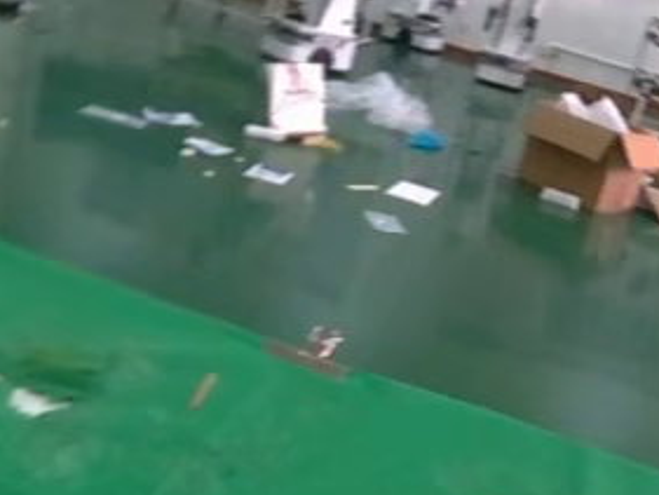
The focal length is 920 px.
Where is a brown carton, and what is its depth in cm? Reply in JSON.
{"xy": [580, 158], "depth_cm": 416.8}
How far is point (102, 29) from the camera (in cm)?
541.0
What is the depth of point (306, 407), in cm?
70.2
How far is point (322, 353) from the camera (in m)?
0.798
